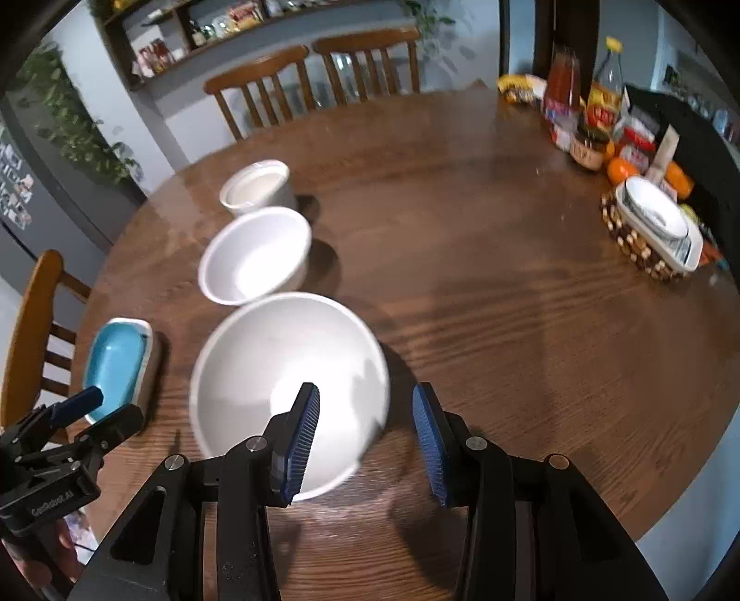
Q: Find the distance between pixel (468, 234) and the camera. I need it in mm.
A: 274
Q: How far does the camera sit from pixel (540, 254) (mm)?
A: 250
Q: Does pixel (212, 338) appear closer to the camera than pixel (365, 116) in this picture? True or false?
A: True.
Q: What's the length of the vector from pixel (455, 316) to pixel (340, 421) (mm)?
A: 127
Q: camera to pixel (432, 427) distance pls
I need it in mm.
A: 85
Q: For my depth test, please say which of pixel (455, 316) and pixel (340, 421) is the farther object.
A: pixel (455, 316)
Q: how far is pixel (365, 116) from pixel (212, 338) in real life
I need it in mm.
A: 490
